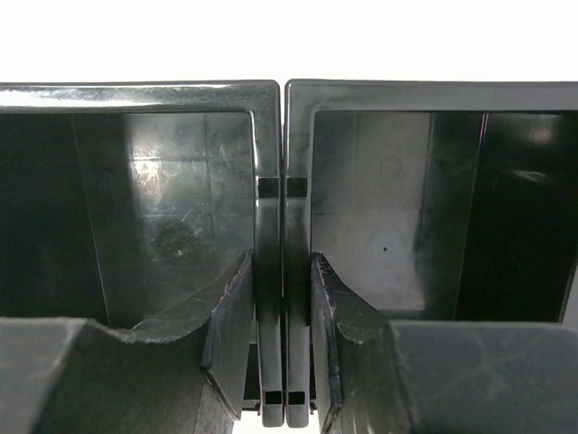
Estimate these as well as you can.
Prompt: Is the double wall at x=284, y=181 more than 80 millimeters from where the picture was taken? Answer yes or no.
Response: Yes.

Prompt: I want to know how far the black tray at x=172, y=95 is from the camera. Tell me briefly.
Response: Somewhere near 118 millimeters.

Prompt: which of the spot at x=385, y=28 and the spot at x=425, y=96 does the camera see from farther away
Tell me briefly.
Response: The spot at x=385, y=28 is more distant.

